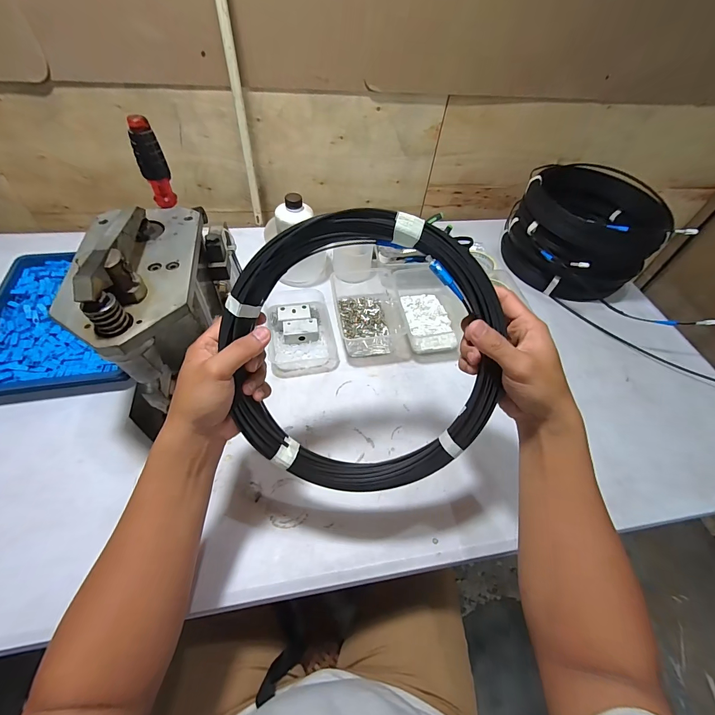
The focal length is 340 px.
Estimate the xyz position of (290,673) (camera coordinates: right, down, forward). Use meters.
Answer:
(-0.095, 0.444, 0.477)

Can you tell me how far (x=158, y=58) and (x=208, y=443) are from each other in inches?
29.77

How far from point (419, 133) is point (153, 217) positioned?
0.668 metres

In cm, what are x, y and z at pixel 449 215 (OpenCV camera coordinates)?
(27.6, -42.7, 102.0)

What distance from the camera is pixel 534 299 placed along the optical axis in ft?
2.397

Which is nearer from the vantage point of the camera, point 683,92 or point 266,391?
point 266,391

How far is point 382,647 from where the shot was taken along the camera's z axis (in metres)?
0.487

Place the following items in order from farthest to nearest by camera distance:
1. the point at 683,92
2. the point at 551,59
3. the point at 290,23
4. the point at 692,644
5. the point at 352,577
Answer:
the point at 692,644 → the point at 683,92 → the point at 551,59 → the point at 290,23 → the point at 352,577

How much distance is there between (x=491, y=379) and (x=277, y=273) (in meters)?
0.228

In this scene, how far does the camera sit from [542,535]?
0.328 meters

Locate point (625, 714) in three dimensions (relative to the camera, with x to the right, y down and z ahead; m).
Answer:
(0.193, 0.256, 0.244)

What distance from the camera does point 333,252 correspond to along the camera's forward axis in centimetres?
71.7

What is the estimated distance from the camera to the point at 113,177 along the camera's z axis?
31.89 inches

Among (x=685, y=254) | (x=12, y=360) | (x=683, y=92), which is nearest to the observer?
(x=12, y=360)

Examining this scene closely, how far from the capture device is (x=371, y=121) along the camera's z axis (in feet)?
2.592

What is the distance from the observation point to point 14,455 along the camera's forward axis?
18.67 inches

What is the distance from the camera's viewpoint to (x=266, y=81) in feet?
2.302

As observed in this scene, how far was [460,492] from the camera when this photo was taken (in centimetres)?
48.1

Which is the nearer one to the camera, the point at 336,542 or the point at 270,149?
the point at 336,542

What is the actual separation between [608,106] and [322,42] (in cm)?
70.8

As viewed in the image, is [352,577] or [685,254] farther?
[685,254]

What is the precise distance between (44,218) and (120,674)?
1043mm

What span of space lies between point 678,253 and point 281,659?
5.465ft
